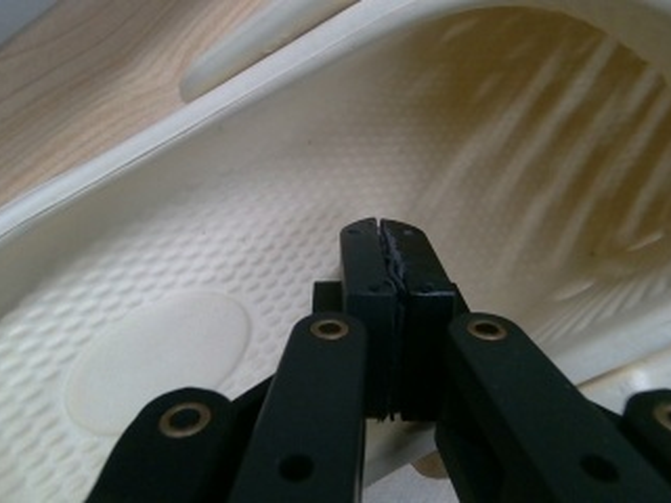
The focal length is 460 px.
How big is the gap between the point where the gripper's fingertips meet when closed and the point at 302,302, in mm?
25

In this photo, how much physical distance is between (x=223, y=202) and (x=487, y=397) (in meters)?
0.090

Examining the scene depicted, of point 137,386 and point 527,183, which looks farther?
point 527,183

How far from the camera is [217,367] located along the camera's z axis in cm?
11.0

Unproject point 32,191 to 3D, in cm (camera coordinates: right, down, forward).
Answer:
(-7.3, -1.4, 10.9)

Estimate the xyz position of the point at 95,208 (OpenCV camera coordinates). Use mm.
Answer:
(-56, -10, 105)

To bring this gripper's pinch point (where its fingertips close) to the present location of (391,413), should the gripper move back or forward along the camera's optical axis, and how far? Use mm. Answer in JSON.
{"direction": "back", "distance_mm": 26}

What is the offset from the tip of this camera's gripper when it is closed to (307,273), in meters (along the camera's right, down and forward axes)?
(-0.017, 0.004, 0.015)

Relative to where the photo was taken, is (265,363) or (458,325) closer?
(458,325)

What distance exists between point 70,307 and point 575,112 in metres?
0.159

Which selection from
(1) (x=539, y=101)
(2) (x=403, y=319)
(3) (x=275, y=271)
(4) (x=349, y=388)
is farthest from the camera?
(1) (x=539, y=101)

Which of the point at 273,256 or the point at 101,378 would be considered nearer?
the point at 101,378

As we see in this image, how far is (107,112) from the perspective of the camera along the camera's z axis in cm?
13.9

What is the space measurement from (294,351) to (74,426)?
0.204 feet

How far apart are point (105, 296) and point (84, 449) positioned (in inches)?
1.30

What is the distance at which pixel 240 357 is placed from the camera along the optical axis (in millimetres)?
113

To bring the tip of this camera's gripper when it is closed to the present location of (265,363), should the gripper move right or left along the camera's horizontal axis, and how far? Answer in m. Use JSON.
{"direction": "left", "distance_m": 0.027}

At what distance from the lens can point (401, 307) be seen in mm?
83

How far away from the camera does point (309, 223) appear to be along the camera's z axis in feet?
0.428

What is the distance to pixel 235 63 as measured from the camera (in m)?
0.135

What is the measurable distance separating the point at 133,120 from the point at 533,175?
0.436 ft

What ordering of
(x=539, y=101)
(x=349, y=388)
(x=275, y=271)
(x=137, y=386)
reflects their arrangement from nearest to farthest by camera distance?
1. (x=349, y=388)
2. (x=137, y=386)
3. (x=275, y=271)
4. (x=539, y=101)

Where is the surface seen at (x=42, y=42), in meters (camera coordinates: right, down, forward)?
(-0.091, -0.065, 0.140)

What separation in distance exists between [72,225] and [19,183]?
1.67 inches

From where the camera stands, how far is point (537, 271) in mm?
154

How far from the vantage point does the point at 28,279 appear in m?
0.099

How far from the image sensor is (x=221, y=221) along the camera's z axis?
125mm
